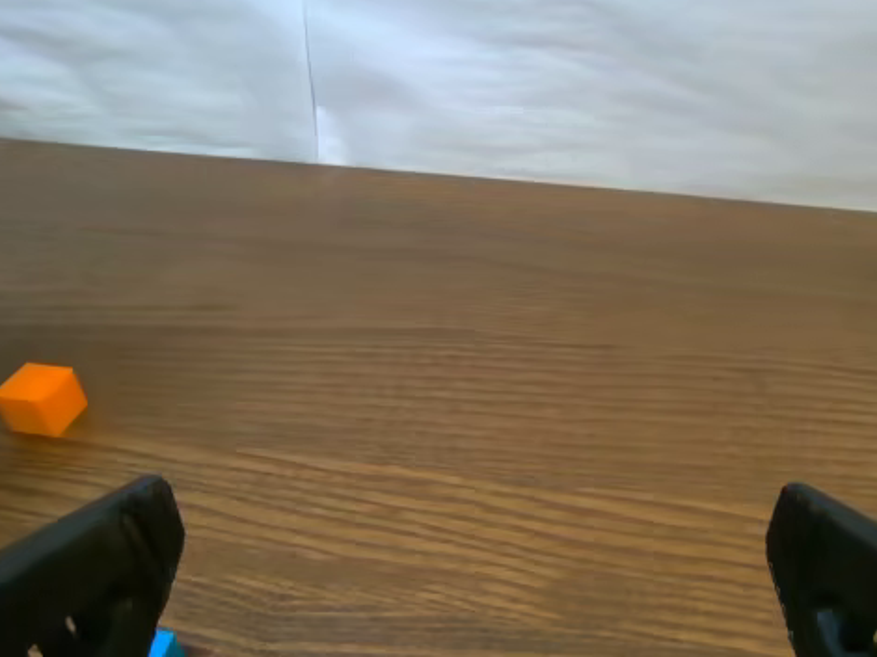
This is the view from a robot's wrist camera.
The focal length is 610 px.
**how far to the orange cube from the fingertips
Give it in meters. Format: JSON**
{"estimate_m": 0.301}

